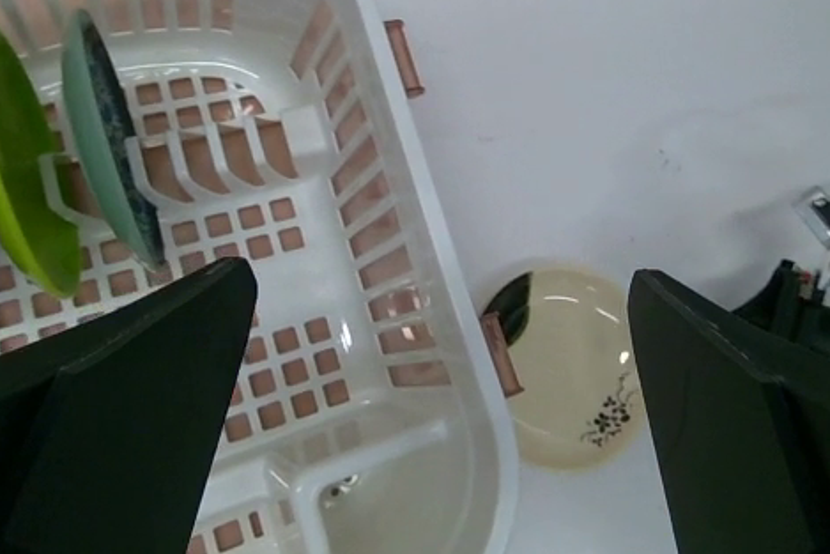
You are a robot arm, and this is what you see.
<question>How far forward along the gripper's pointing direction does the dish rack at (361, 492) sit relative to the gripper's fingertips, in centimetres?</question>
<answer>5 cm</answer>
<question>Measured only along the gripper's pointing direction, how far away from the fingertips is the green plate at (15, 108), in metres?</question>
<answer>0.20 m</answer>
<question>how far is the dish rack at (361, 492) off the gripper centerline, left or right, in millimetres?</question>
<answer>left 57 mm</answer>
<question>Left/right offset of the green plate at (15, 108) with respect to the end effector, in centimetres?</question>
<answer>left 25 cm</answer>
